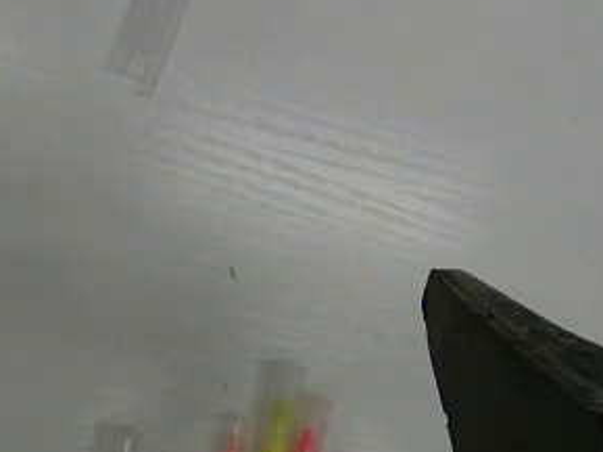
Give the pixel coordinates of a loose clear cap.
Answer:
[149,26]

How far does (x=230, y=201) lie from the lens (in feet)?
0.997

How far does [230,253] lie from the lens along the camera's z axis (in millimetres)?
306

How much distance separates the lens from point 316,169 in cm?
31.7

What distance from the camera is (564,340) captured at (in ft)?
0.353

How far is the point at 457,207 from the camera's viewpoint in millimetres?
345

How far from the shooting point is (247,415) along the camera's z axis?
0.316 metres

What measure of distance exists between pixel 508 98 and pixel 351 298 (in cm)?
10.8

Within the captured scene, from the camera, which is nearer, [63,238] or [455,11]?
[63,238]

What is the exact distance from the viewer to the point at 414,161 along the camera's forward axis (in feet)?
1.095

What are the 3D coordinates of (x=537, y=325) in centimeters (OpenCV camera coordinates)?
(3.1, 1.3, 11.3)

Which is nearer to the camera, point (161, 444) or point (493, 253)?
point (161, 444)

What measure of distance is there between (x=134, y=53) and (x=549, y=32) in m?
0.180

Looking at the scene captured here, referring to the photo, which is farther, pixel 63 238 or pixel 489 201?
pixel 489 201

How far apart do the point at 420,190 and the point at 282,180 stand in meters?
0.061

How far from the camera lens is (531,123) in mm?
354

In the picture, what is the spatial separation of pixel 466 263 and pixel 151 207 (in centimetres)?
13.7

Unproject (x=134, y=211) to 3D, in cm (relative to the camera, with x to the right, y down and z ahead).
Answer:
(-6.0, -0.5, 29.0)
